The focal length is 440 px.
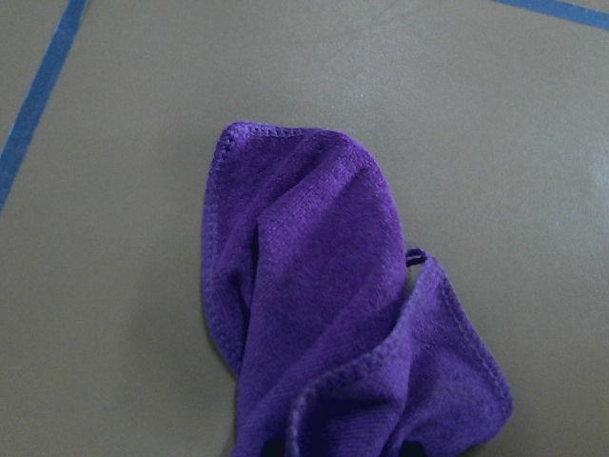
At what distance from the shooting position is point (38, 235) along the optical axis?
0.177 meters

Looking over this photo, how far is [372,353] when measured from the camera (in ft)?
0.430

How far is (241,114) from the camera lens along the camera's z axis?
196 millimetres

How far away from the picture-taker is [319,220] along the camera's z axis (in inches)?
6.51

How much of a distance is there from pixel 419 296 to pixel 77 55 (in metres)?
0.180

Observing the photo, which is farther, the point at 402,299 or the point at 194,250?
the point at 194,250

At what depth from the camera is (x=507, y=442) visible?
171 millimetres

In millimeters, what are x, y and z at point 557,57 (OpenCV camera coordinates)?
(123, -83, 215)

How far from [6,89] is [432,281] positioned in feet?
0.643

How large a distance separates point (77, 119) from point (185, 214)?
6.4cm

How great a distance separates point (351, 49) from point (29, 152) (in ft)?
0.489

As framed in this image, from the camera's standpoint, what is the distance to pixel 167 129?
192mm

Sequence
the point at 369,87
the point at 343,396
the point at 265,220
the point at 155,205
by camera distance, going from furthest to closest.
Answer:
the point at 369,87 → the point at 155,205 → the point at 265,220 → the point at 343,396

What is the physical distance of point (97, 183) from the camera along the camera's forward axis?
0.603 ft

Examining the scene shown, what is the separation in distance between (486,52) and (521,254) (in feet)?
0.325

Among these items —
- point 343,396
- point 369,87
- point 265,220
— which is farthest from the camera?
point 369,87

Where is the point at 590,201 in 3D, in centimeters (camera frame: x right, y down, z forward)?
(12.8, -1.2, 19.8)

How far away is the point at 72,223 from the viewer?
0.587 ft

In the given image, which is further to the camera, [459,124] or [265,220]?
[459,124]

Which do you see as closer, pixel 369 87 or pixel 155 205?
pixel 155 205

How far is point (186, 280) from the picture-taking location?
177 mm

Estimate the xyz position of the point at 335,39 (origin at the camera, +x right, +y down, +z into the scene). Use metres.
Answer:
(0.014, -0.089, 0.208)

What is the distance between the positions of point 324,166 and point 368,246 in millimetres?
37
